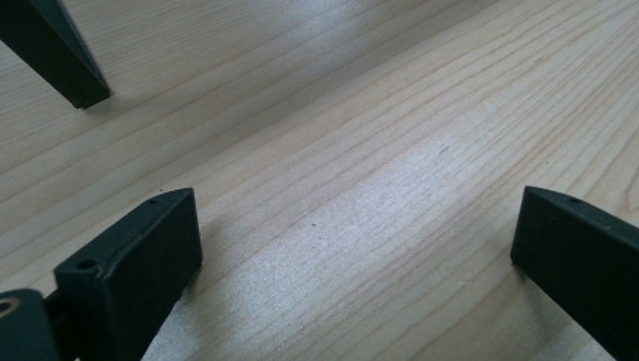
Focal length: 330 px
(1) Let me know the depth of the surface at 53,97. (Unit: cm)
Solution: 17.2 centimeters
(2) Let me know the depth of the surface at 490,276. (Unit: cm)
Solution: 12.2 centimeters
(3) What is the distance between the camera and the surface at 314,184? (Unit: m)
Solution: 0.142 meters
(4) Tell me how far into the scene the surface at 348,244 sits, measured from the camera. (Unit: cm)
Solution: 12.9 centimeters
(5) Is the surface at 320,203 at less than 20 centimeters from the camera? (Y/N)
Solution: Y
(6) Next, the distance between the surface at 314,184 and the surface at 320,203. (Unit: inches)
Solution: 0.4 inches
